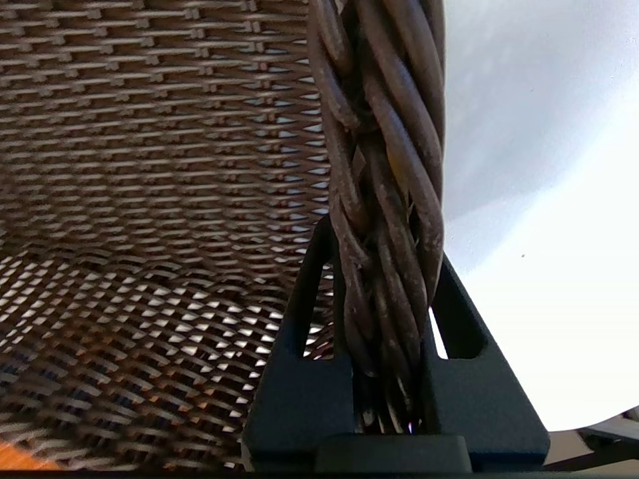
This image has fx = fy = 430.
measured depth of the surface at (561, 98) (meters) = 0.196
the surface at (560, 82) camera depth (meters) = 0.193
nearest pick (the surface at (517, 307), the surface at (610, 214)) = surface at (610, 214)
